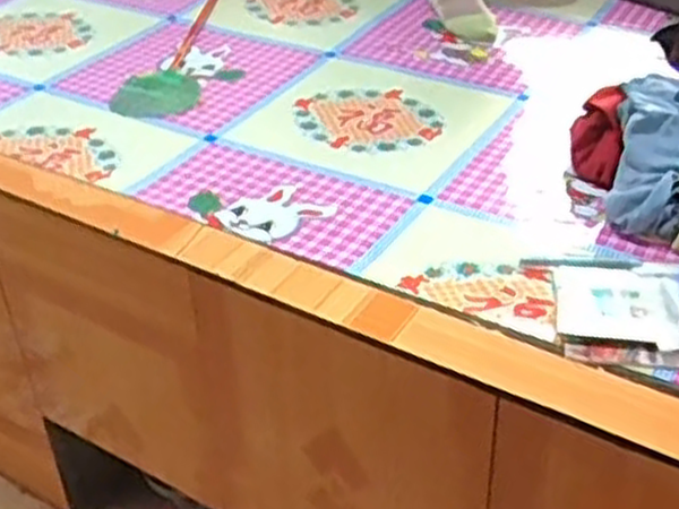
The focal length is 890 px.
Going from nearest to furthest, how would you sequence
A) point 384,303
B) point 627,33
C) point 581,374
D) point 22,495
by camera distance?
point 581,374, point 384,303, point 627,33, point 22,495

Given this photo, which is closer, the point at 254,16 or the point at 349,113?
the point at 349,113

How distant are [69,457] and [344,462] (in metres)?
0.784

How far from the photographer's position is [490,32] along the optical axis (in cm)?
166.9

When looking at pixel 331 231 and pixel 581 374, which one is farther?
pixel 331 231

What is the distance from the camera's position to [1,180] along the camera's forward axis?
4.129 ft

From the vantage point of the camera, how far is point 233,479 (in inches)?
51.34

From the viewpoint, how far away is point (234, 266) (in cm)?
106.2

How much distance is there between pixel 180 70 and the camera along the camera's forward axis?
1566 millimetres

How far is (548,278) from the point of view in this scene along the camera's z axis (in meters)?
1.050

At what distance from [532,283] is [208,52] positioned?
83.4cm

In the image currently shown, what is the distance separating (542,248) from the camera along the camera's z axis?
1.092 m

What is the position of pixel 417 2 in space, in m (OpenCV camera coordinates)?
(0.158, -0.514, 1.803)

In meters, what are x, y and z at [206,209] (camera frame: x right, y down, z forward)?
(-0.178, -0.060, 1.195)

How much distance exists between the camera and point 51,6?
1820 millimetres

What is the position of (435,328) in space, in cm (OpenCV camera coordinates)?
(10.4, 8.0, 97.2)

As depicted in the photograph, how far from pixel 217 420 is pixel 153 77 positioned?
2.052 ft

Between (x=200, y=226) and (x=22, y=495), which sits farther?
(x=22, y=495)

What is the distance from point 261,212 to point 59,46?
2.362ft

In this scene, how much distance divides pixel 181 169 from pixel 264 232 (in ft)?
0.696

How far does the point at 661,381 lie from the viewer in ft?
2.994

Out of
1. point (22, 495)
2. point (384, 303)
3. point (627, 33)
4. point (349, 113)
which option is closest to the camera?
point (384, 303)

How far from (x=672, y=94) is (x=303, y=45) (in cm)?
69.7
